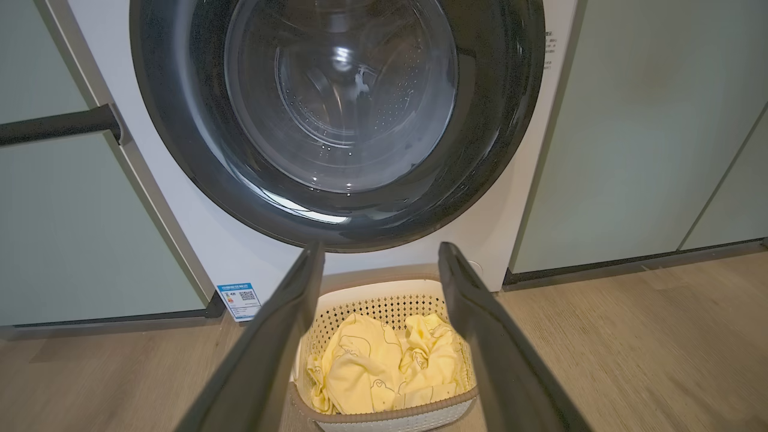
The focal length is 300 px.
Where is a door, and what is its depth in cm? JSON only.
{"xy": [180, 150], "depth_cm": 36.6}
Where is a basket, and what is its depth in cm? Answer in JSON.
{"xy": [390, 414], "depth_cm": 36.6}
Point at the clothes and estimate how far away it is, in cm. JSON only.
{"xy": [384, 366], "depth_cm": 47.3}
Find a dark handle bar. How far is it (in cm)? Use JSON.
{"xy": [60, 122], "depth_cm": 36.6}
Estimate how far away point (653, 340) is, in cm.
56.9
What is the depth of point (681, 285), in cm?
67.2
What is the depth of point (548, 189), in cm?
50.4
